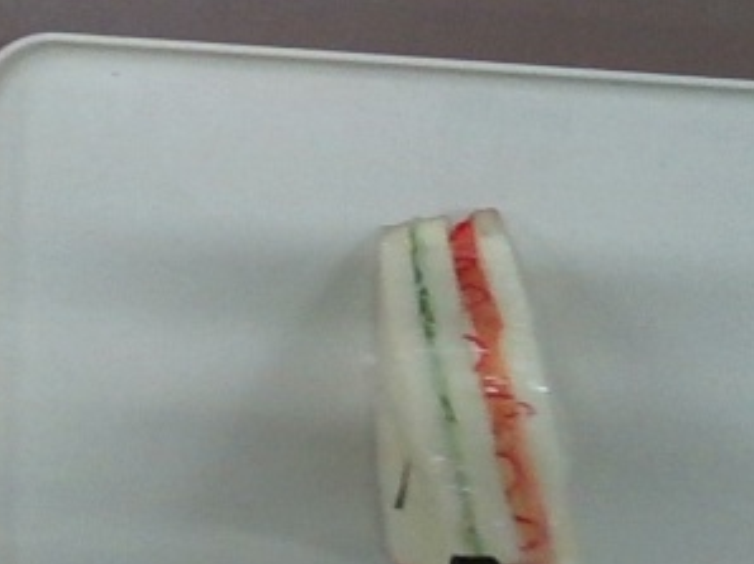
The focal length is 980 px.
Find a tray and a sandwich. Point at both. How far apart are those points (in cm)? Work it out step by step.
Tray: pixel (160, 292), depth ≈ 40.0 cm
Sandwich: pixel (474, 405), depth ≈ 33.9 cm
Offset across the image ≈ 11.9 cm
Depth offset = 40.0 − 33.9 = 6.1 cm
Straight-line distance = √(offset across the image² + depth offset²) = √(11.9² + 6.1²) = 13.4 cm
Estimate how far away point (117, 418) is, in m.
0.411
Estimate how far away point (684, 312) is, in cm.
39.6
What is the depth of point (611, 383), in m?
0.402
